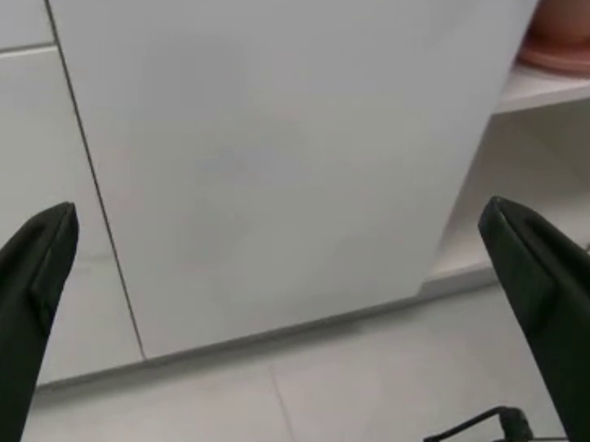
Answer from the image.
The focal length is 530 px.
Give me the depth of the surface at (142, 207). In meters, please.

Looks like 0.480 metres.

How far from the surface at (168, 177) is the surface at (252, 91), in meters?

Best guess: 0.106 metres.

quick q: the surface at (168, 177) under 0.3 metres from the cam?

no

